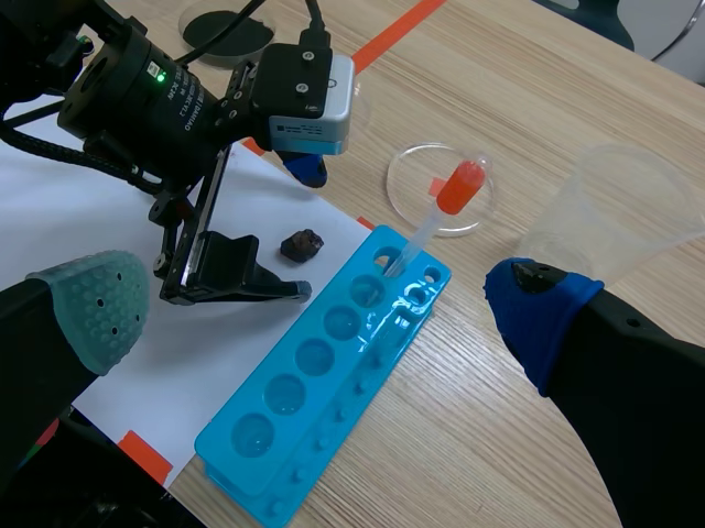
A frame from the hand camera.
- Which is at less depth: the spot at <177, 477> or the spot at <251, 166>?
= spot at <177, 477>
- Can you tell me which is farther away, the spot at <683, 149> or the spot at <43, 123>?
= spot at <683, 149>
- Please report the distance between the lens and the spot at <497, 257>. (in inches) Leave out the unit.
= 13.0
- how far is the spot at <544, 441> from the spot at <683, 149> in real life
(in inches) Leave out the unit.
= 12.9
